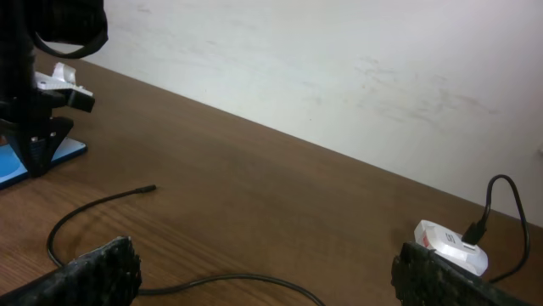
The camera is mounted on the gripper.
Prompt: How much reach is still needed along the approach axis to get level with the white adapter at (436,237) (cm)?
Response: 19.0 cm.

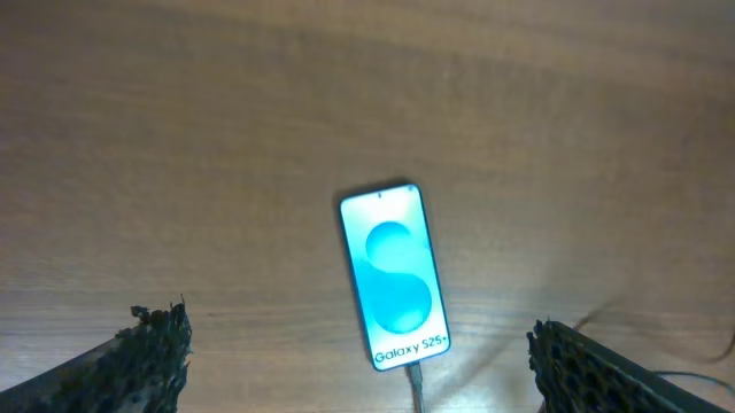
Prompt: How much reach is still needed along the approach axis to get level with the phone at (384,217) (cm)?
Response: 22.0 cm.

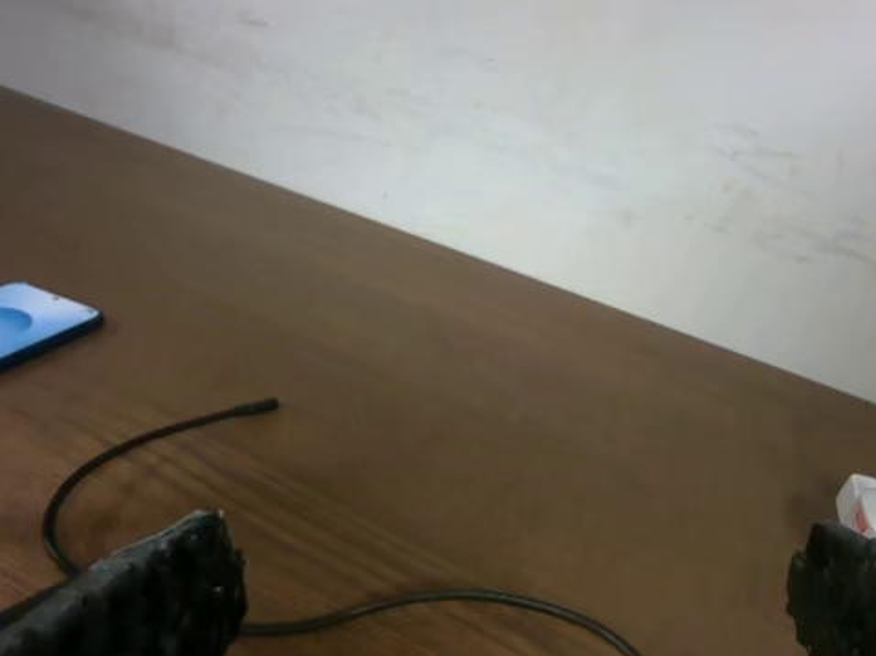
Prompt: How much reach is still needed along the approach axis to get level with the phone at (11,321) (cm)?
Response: 26.5 cm.

